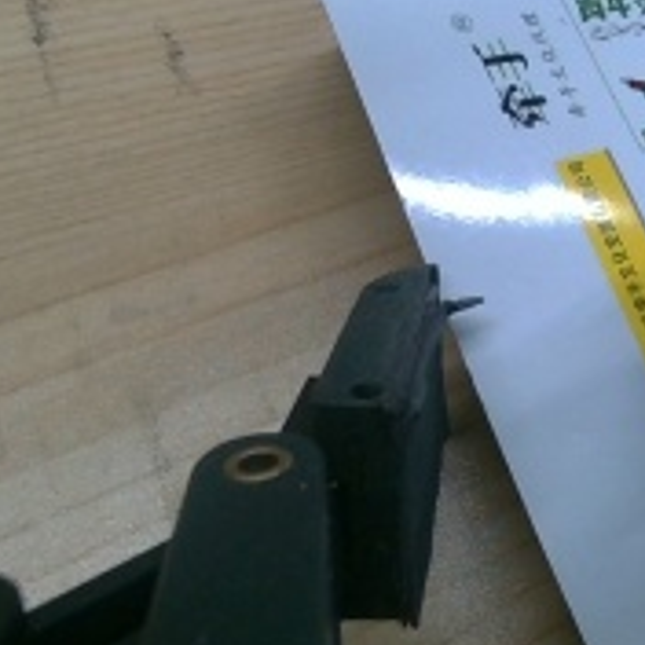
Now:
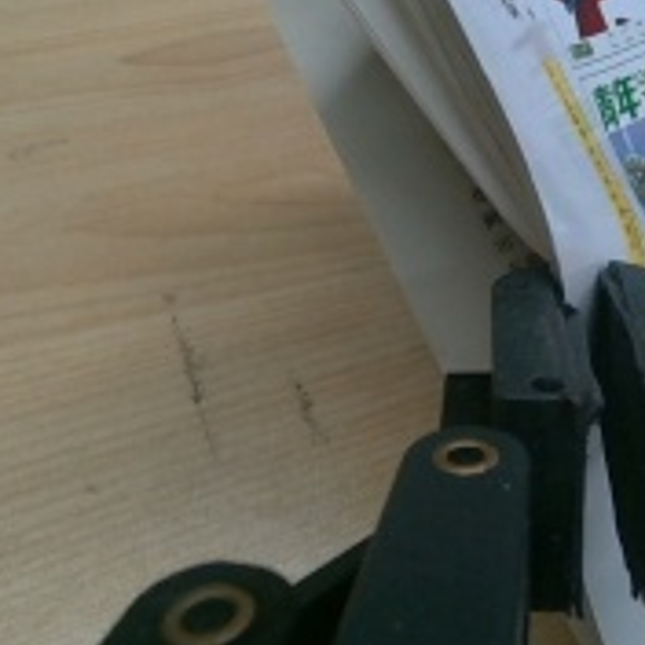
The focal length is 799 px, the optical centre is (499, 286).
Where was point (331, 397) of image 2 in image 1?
[207, 49]
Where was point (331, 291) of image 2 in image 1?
out of view
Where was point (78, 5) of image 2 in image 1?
out of view
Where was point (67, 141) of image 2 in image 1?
out of view
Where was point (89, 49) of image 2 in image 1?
out of view
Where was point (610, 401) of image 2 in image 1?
on the gripper
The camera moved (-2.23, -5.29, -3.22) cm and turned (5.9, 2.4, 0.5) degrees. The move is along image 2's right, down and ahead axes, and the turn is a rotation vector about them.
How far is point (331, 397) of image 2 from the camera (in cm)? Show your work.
In image 1: (207, 49)
Lens distortion: small
With the camera's turn undone = (207, 49) rotated by (-5.9, -2.4, -0.5) degrees = (175, 136)
Disparity in y = 136 - 397 = -261 px
Pixels from centre = 136 - 286 = -150 px
Depth = (focal length * move down - pixels from centre * move ahead) / disparity = (799 * (-5.29) - (-150) * (-3.22)) / (-261) = (-4226.71 - 483) / (-261) = -4709.71 / (-261) = 18.0 cm
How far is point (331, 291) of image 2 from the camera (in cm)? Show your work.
In image 1: out of view, so can't triangulate
Depth ≈ 19.4 cm
